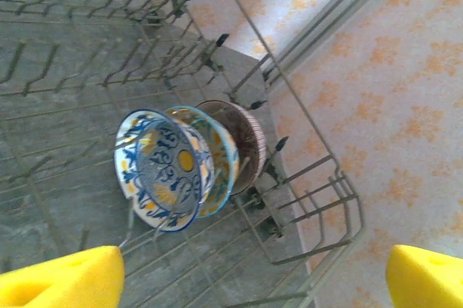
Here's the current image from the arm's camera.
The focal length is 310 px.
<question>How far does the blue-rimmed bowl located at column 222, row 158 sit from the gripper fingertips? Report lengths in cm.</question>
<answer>approx. 21.4 centimetres</answer>
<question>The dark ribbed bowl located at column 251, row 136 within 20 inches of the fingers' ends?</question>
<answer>yes</answer>
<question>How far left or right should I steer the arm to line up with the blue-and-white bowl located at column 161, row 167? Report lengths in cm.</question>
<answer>left 10.4 centimetres</answer>
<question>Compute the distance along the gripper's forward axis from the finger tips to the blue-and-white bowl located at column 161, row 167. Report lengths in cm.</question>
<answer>approx. 22.8 centimetres</answer>
